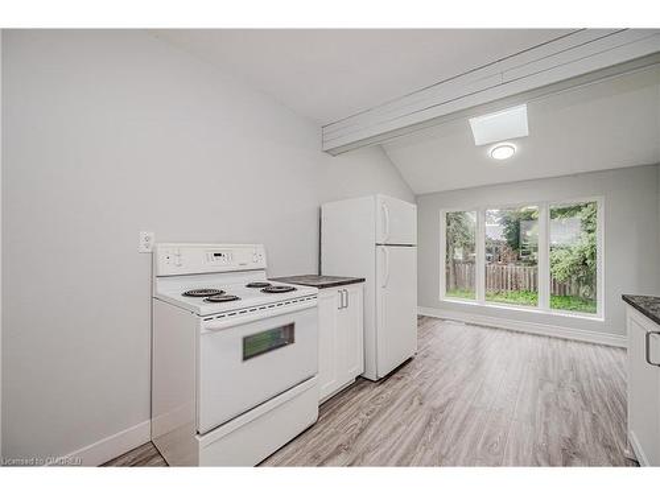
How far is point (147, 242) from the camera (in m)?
1.692
